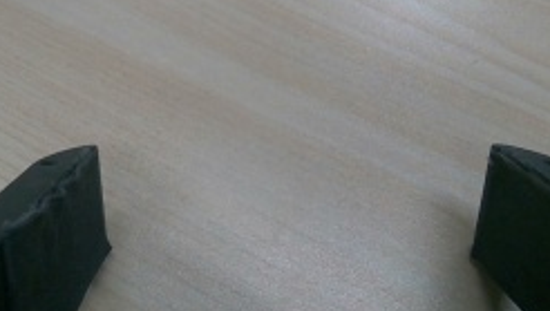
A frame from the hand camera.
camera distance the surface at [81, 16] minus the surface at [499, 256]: 46 millimetres
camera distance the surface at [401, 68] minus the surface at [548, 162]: 48 millimetres
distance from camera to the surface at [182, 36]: 131 millimetres
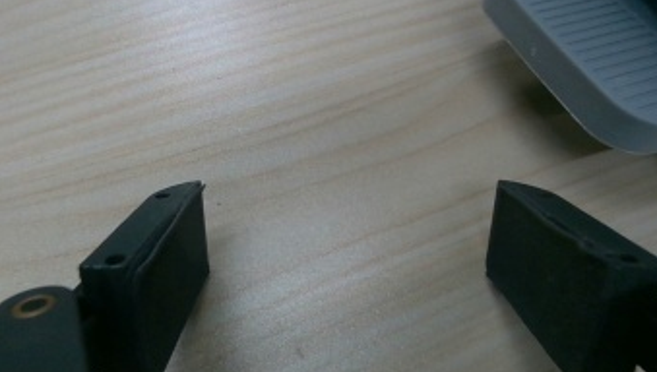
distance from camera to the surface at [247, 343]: 98 millimetres
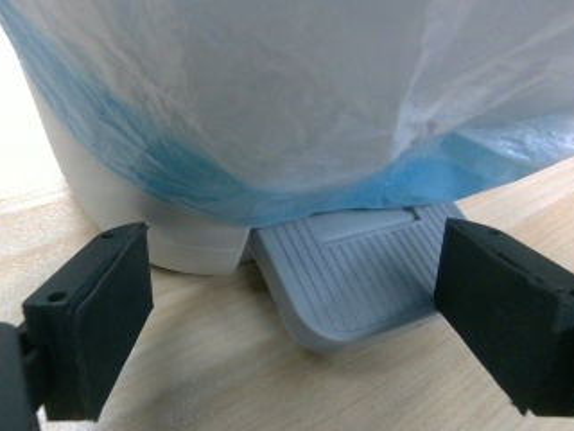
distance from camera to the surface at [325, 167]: 80 millimetres
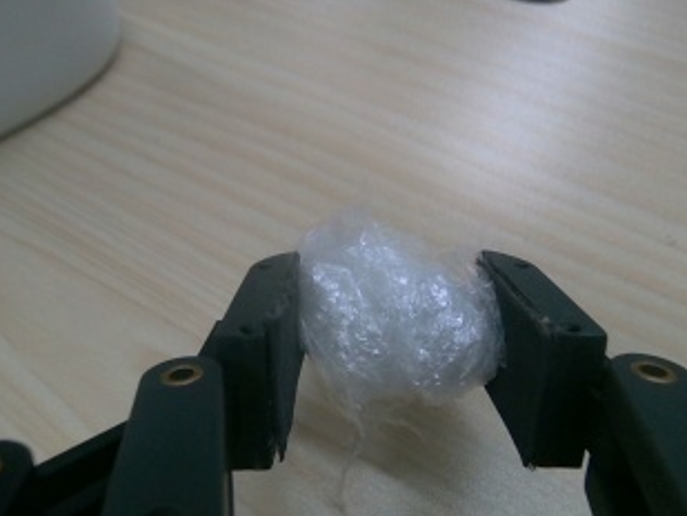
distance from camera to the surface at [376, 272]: 95 millimetres
